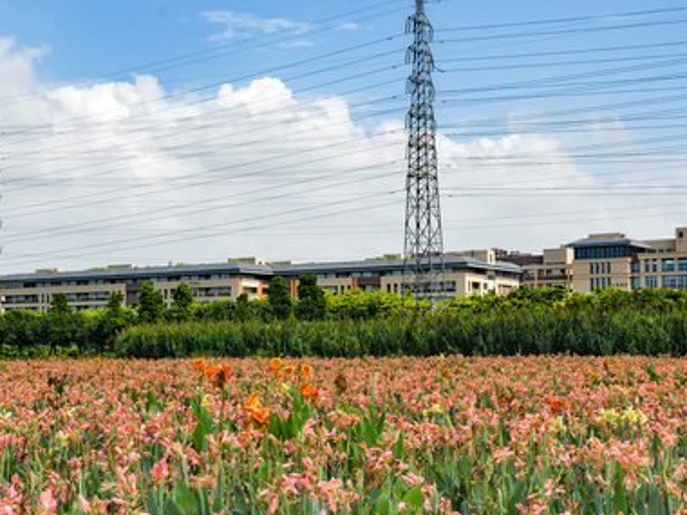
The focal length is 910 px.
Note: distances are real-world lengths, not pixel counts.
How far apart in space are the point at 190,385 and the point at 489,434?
3192mm

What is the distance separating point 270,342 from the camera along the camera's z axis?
20570mm

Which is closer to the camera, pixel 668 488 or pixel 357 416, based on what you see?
pixel 668 488

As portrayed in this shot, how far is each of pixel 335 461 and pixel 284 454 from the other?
0.73 feet

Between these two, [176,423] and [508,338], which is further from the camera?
[508,338]

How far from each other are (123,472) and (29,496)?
26.9 inches

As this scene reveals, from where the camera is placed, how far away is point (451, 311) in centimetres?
2360

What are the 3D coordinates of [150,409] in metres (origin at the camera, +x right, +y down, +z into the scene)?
(-1.28, 1.01, 5.81)

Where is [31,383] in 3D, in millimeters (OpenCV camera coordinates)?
(-2522, 1034, 6996)

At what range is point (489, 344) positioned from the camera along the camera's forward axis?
19591mm

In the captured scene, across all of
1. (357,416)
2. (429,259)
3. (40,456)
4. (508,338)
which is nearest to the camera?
(40,456)

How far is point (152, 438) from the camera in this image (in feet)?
12.7

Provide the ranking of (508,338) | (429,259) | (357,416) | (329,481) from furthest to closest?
(429,259), (508,338), (357,416), (329,481)

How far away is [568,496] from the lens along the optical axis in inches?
146

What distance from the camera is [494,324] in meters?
19.9

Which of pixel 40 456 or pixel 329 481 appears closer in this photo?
pixel 329 481

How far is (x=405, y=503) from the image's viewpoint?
10.9 feet

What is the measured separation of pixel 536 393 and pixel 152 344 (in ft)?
55.5

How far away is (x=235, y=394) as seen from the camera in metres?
6.16

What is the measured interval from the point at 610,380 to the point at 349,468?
4259 mm

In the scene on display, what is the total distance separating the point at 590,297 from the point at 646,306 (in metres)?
8.88

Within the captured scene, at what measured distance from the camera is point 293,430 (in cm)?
463

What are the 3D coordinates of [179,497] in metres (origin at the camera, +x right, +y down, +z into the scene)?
(-0.59, 0.87, 3.17)
